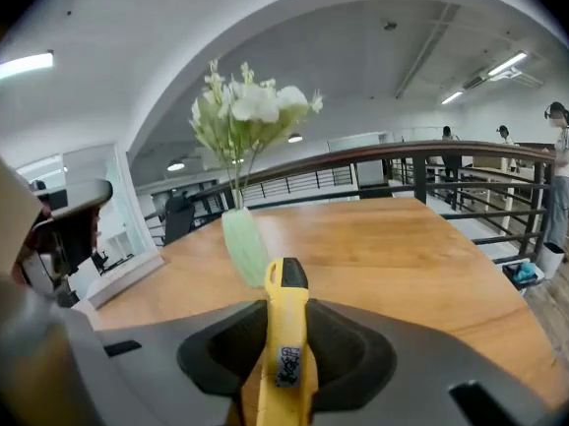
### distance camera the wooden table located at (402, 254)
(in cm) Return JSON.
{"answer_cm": 24.9}

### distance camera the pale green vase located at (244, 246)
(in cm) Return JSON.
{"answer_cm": 21.3}

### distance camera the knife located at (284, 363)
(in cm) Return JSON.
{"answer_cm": 8.0}

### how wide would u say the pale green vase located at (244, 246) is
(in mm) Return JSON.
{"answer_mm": 56}

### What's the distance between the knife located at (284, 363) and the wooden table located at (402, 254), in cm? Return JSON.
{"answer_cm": 29.2}

